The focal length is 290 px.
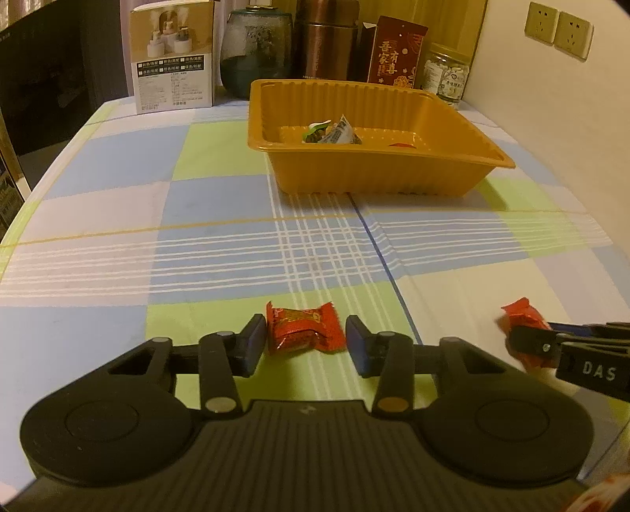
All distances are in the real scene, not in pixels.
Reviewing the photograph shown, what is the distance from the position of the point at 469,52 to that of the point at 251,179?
67.3 cm

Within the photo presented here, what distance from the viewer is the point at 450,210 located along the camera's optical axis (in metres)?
0.284

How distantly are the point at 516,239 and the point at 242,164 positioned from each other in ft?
1.027

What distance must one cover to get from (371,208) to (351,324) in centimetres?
16.5

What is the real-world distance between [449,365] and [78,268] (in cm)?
25.6

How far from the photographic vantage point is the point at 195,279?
0.198 m

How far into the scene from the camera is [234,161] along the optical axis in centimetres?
30.8

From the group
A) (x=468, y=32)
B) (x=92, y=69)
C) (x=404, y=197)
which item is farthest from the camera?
(x=468, y=32)

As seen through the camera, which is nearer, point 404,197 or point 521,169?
point 404,197

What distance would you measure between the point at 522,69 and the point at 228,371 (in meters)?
0.735

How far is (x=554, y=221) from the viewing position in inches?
11.87

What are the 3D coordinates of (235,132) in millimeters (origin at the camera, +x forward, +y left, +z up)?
(358, 95, 154)

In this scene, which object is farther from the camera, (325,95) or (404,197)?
(325,95)

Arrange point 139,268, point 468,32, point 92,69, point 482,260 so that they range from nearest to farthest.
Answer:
point 139,268 < point 482,260 < point 92,69 < point 468,32

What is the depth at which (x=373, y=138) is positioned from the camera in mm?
378

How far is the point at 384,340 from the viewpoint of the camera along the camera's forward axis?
104mm

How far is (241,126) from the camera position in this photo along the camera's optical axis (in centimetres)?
37.1

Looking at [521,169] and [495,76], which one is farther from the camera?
[495,76]

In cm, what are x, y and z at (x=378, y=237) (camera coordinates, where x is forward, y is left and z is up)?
(24.7, -6.1, 1.0)

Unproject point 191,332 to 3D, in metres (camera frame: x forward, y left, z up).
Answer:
(0.170, 0.072, -0.052)

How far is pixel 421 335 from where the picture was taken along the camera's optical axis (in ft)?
0.604

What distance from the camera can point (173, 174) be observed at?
283 millimetres

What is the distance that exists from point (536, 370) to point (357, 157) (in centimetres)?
22.7
